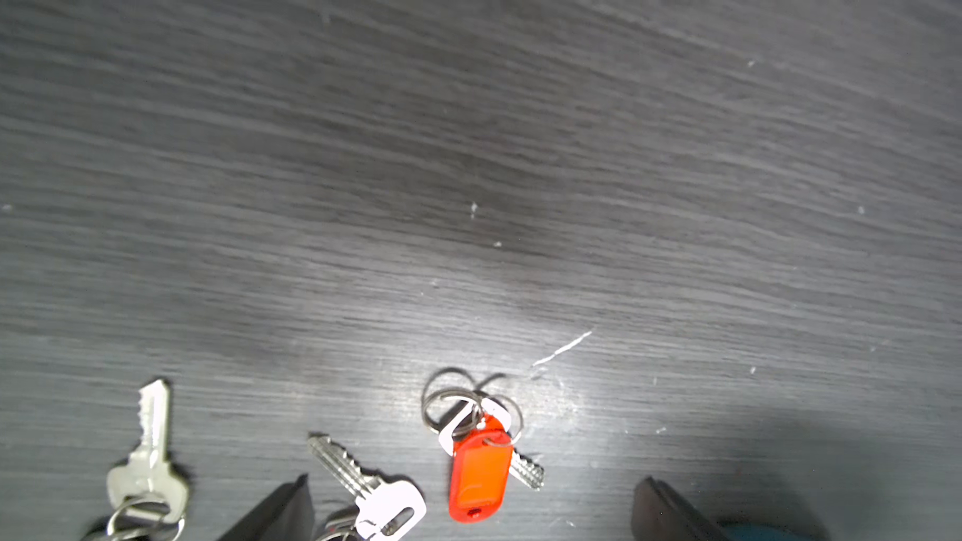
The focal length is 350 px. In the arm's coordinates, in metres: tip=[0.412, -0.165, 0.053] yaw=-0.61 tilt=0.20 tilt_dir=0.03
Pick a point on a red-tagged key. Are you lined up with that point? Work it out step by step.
Red-tagged key: pixel (478, 475)
Going straight down, the gripper lands at: (448, 423)
Error right in the image ≈ 0.010 m
Error up in the image ≈ -0.020 m
Image right, in the arm's axes = (cos(yaw), sin(yaw)) = (cos(-0.61), sin(-0.61)) = (0.820, -0.573)
Image up, in the arm's axes = (-sin(yaw), cos(yaw)) = (0.573, 0.820)
Move = error right × image right + error up × image up = 0.010 × (0.820, -0.573) + (-0.020) × (0.573, 0.820) = (-0.003, -0.022) m
New position = tip + move = (0.412, -0.165) + (-0.003, -0.022) = (0.409, -0.187) m
Length of the move = √((-0.003)² + (-0.022)²) = 0.022 m
Lined up (within 0.02 m)? 0.022 ≥ 0.02, so no
